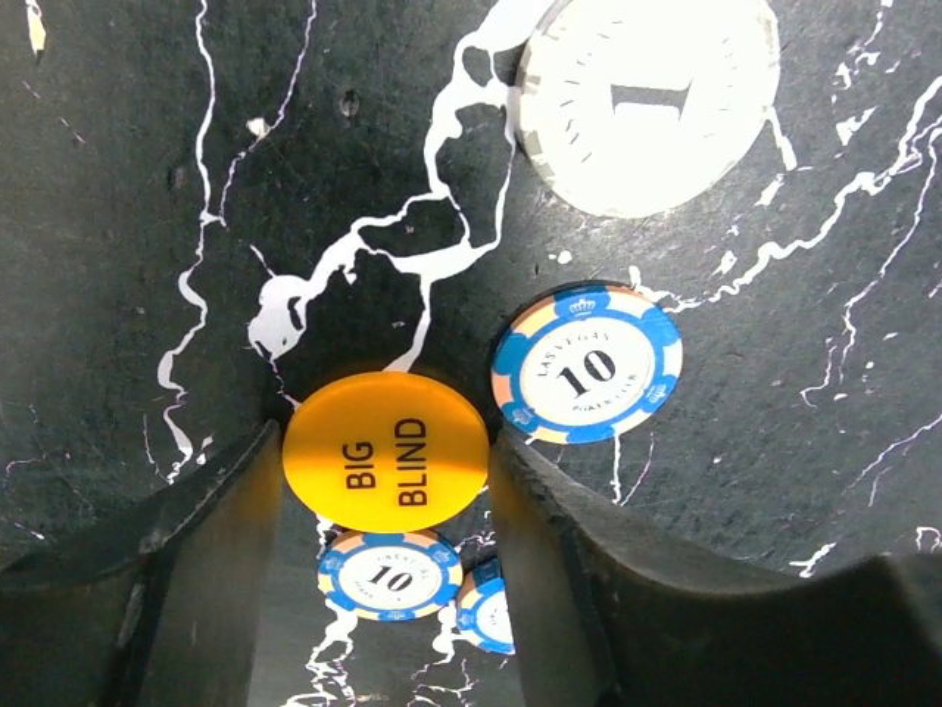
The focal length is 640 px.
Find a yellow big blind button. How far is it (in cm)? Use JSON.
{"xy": [383, 445], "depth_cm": 13.9}
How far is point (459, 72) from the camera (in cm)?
10.4
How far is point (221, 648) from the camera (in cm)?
8.8
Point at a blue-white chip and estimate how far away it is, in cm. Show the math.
Pixel: (588, 357)
Opposite edges: (493, 364), (680, 364)
Size in the image = 680 - 493 = 187 px
Actual size: about 3.9 cm
Depth = focal length * actual size / size in the image = 640 * 3.9 / 187 = 13.3 cm
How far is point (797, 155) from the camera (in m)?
0.11
